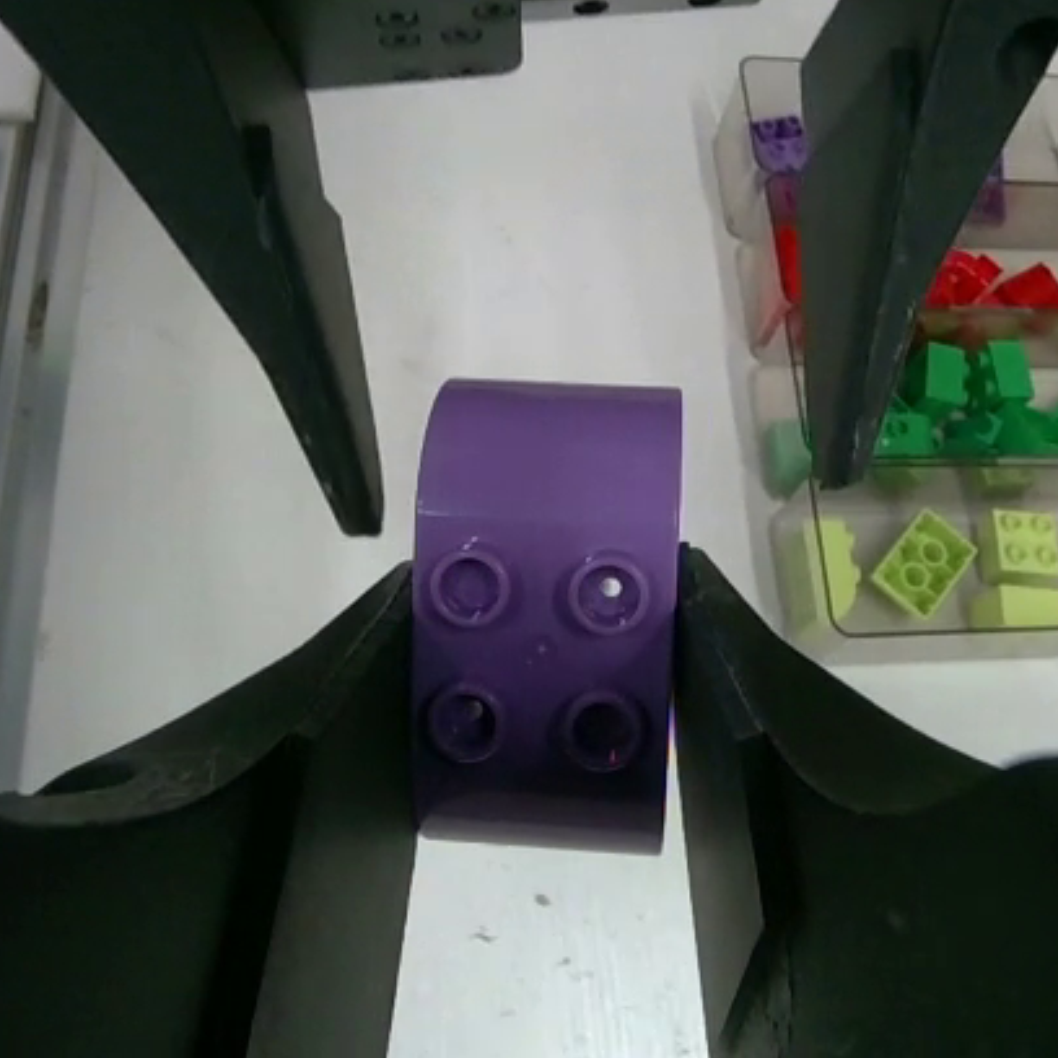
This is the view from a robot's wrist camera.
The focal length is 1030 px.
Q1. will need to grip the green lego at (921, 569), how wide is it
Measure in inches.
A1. 1.3 in

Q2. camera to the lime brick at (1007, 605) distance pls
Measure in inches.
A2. 18.2 in

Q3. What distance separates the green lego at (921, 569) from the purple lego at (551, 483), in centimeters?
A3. 39.0 cm

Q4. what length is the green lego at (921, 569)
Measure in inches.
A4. 1.9 in

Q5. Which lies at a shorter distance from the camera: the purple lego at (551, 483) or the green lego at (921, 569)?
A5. the purple lego

